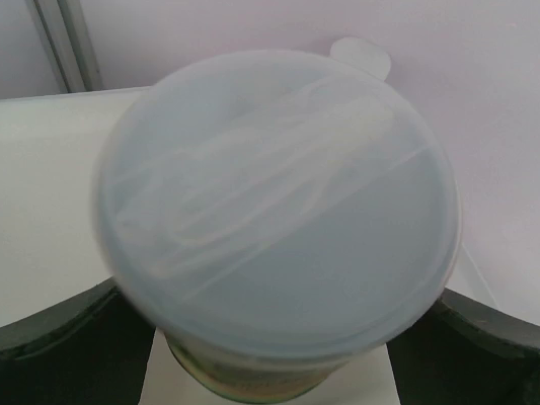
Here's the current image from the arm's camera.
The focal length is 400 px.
Q: Tell me the distance from the viewpoint to the round corner knob seen at (361, 53).
A: 40.7cm
B: 22.4cm
A: B
Q: What is the depth value of the lidded can seen at (276, 207)?
A: 7.3cm
B: 3.9cm
C: 1.1cm
D: 2.0cm
A: A
Q: I want to know how far the point at (87, 128) is from the camera.
A: 29.0cm
B: 11.5cm
C: 18.2cm
D: 46.1cm
A: C
Q: What's the depth to the point at (429, 246)?
A: 4.6cm
B: 7.3cm
C: 2.9cm
A: B
Q: Depth-wise, the point at (27, 15) or the point at (410, 250): which comes first?
A: the point at (27, 15)
B: the point at (410, 250)
A: B
